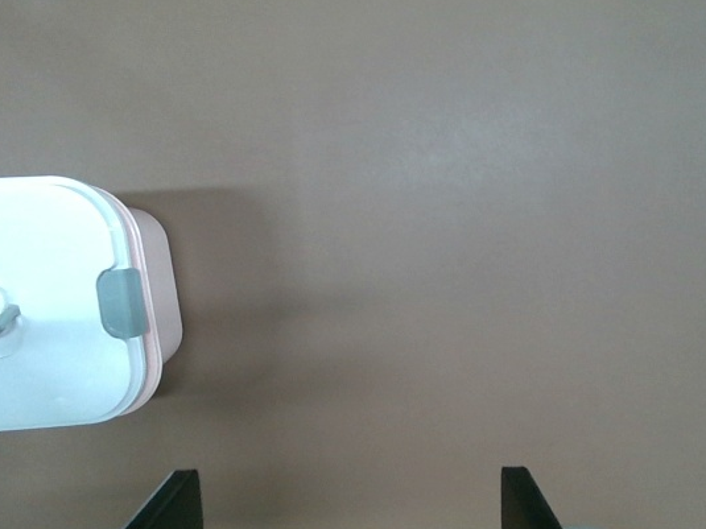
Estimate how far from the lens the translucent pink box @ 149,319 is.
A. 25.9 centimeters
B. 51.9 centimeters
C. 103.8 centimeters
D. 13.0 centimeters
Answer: B
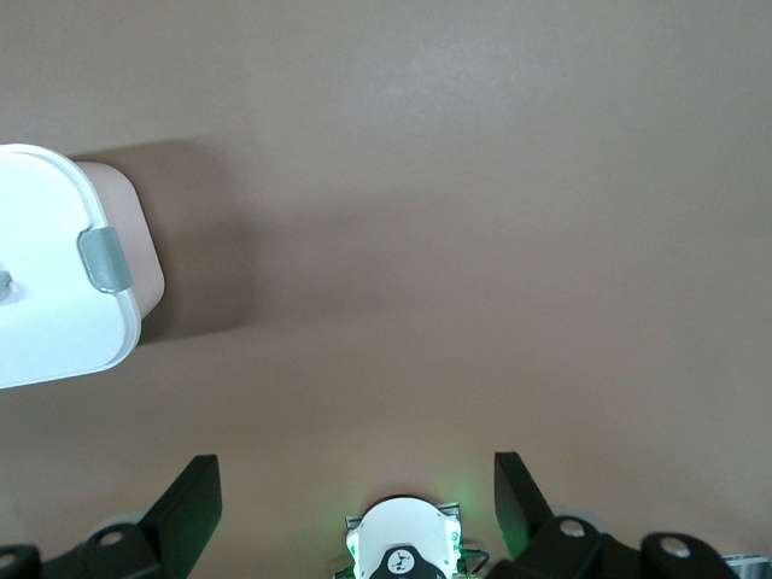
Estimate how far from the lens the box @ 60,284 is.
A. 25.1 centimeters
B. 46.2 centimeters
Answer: B
